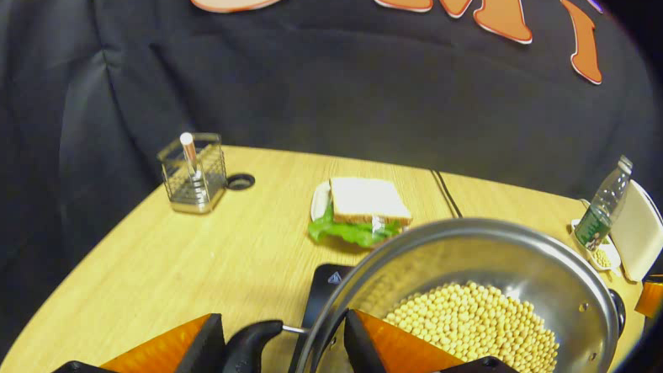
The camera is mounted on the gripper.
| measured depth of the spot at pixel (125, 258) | 10.4 in. |
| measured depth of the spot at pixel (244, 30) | 18.2 in. |
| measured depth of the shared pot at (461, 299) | 7.8 in. |
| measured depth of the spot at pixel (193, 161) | 12.9 in. |
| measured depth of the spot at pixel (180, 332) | 3.9 in. |
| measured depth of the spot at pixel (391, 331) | 4.6 in. |
